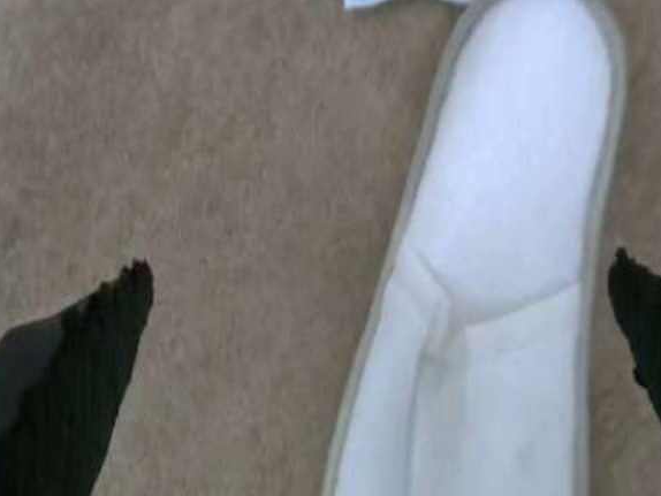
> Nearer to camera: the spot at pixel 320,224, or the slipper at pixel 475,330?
the slipper at pixel 475,330
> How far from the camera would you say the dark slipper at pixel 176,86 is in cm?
The camera can't see the dark slipper from here.
